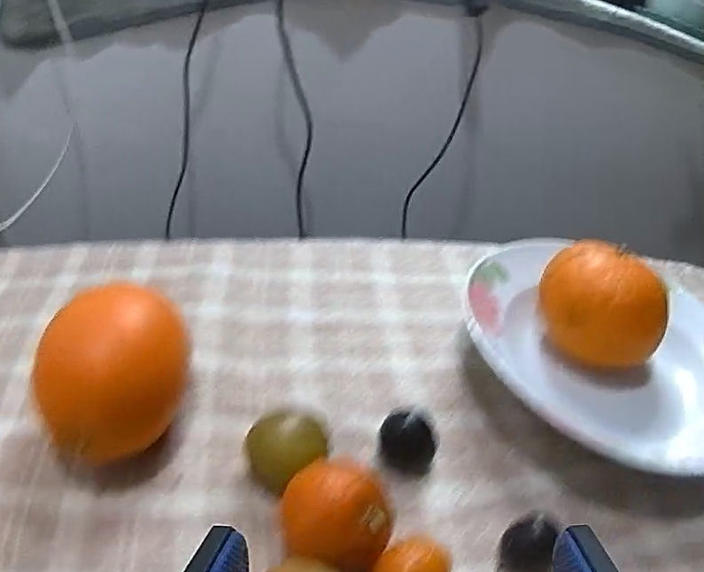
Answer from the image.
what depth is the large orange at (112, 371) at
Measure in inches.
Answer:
7.2 inches from the camera.
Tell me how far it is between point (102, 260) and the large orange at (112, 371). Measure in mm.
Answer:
It comes to 164 millimetres.
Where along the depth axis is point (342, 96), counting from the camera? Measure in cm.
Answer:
The depth is 49.0 centimetres.
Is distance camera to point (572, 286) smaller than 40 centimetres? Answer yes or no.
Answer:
Yes
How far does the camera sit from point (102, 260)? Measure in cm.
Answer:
The depth is 32.2 centimetres.
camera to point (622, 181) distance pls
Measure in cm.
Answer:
56.9 centimetres.
